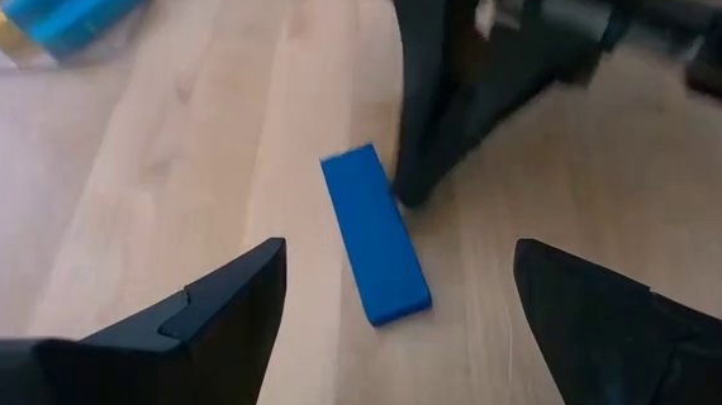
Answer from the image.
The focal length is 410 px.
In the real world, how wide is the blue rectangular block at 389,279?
0.024 m
